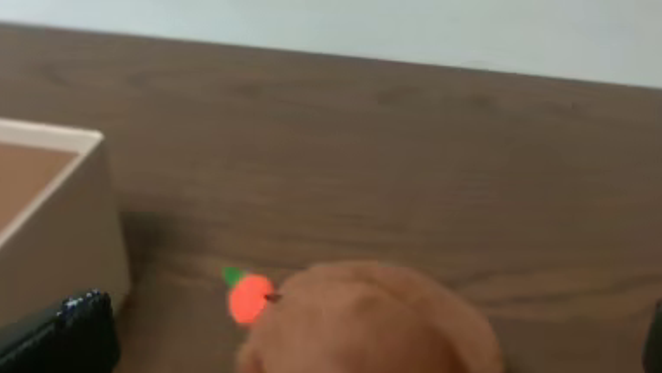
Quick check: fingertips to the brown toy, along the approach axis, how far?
0.072 m.
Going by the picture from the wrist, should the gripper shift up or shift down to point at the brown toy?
Down.
